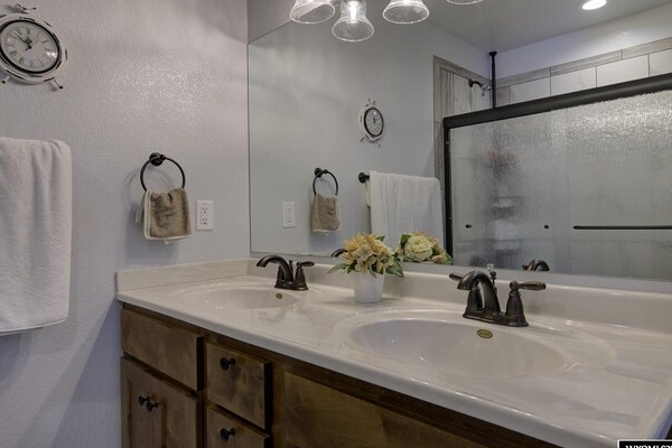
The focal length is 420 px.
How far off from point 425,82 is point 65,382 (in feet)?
4.79

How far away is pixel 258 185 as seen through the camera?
1.81 meters

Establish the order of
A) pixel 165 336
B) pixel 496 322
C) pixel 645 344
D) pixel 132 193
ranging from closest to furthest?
pixel 645 344
pixel 496 322
pixel 165 336
pixel 132 193

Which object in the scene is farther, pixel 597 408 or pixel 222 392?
pixel 222 392

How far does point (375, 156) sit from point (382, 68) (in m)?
0.29

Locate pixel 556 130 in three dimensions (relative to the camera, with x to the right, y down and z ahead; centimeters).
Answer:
(54, -23, 103)

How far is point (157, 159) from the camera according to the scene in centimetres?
150

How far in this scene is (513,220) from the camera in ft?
3.62

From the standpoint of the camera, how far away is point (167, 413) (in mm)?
1188

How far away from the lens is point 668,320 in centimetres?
85

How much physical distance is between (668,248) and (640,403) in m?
0.51

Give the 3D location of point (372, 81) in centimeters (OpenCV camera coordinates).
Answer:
(13, -49, 144)

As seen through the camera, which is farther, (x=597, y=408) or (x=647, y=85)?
(x=647, y=85)

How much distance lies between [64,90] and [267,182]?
0.77m

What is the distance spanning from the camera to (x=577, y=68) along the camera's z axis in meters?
0.99

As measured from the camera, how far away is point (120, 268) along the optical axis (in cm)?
145

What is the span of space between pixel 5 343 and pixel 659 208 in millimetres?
1722

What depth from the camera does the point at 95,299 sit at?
1.39 metres

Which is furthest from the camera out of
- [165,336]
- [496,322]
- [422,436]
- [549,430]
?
[165,336]

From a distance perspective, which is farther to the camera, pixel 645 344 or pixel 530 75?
pixel 530 75

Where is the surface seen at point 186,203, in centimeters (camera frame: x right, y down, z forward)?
(-53, -7, 151)

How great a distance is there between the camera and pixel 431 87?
1258 millimetres

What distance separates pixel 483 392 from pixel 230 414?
661 mm
